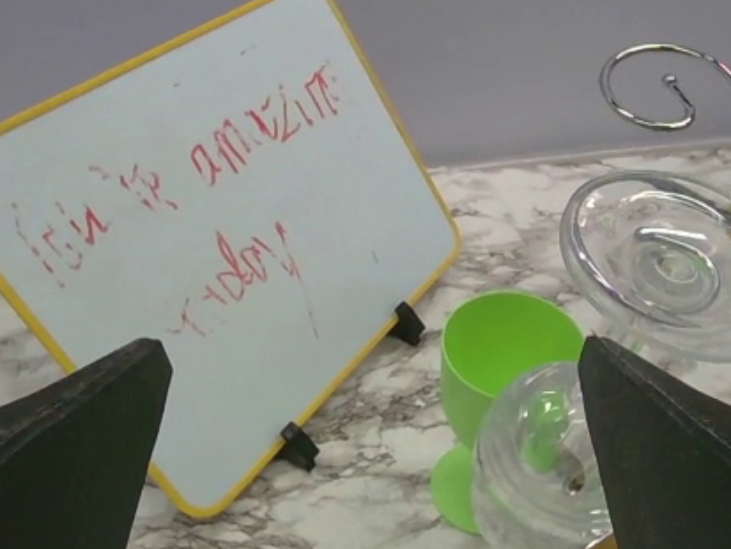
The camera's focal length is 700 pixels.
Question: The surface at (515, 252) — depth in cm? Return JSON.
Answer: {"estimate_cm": 69.7}

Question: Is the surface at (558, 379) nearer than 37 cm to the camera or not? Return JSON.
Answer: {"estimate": true}

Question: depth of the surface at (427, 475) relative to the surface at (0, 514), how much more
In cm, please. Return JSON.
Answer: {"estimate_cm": 42.8}

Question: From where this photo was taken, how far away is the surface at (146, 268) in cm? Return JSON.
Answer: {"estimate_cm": 46.1}

